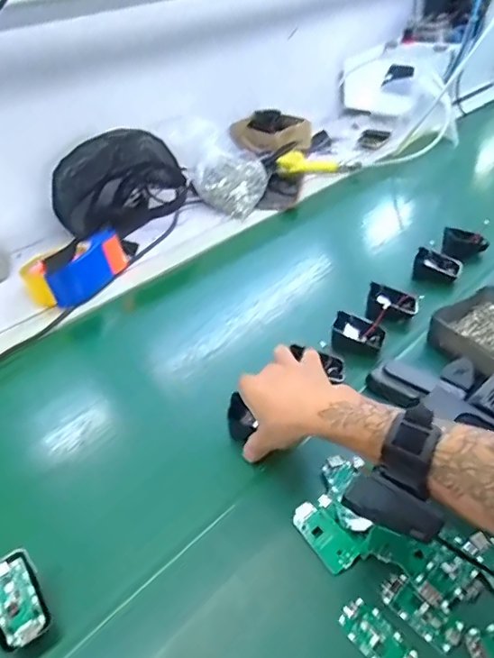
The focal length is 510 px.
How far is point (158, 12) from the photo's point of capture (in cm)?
113.5

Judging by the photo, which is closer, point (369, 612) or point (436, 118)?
point (369, 612)

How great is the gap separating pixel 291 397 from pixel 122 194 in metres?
0.732

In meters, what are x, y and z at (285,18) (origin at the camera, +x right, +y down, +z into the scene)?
(0.092, -0.746, 1.222)

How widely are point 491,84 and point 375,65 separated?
0.479 meters

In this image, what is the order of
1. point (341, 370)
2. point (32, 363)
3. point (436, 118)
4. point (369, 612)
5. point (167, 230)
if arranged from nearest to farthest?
1. point (369, 612)
2. point (341, 370)
3. point (32, 363)
4. point (167, 230)
5. point (436, 118)

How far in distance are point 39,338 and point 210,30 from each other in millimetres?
874

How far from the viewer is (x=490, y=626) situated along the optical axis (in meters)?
0.395

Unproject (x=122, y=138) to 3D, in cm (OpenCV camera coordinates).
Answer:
(-22.4, -34.2, 91.2)

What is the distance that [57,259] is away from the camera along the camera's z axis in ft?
2.551

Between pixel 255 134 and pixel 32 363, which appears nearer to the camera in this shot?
pixel 32 363

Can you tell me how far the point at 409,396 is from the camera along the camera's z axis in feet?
1.844

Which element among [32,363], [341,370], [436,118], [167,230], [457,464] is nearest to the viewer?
[457,464]

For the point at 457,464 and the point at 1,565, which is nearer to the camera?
the point at 457,464

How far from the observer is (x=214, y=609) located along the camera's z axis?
1.326ft

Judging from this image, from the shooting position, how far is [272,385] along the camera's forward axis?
0.470m

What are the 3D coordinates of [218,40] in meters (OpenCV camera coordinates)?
(-0.068, -0.693, 1.220)

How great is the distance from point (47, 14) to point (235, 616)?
1160 mm

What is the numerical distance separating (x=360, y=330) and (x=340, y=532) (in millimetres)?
286

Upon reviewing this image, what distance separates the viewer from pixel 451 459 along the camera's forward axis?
0.365 metres

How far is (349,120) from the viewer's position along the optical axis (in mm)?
1407

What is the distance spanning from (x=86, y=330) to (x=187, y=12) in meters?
0.799

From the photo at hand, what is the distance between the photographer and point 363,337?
2.135 ft
